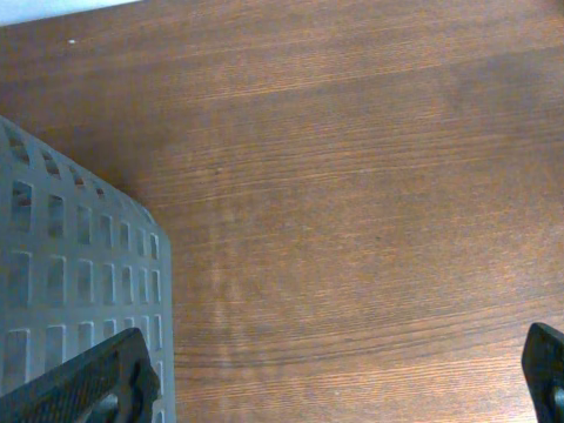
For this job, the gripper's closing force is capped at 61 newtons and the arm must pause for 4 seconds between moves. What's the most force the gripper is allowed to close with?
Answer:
The gripper may close with at most 61 newtons.
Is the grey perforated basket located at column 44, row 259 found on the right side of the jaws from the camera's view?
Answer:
No
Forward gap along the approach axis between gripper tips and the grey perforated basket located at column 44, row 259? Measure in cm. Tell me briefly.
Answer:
9.6 centimetres.
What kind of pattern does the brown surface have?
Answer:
Streaky wood grain
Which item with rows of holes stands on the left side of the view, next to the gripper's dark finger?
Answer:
Basket
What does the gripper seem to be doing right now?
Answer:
It seems to be moving over a mostly empty surface beside a container, though the exact task isn't clear.
